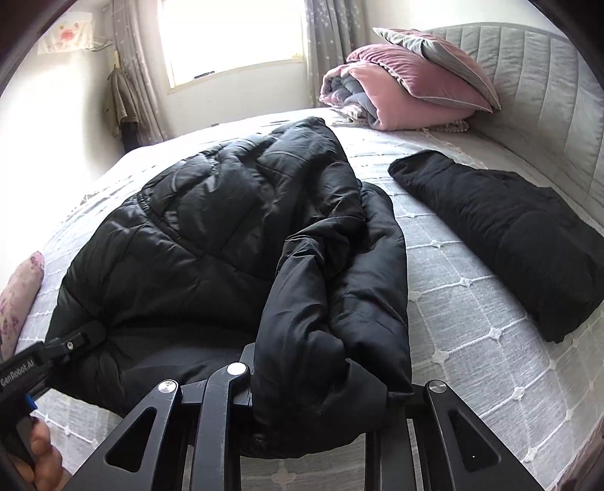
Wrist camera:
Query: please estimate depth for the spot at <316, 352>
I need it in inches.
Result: 2.7 inches
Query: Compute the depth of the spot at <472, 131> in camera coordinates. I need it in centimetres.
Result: 69.7 centimetres
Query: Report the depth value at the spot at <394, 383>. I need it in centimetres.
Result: 7.0 centimetres
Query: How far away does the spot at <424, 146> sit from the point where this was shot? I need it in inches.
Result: 20.3 inches
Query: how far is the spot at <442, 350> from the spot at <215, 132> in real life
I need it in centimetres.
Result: 100.5 centimetres
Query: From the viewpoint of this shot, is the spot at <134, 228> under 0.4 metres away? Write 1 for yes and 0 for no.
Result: 1
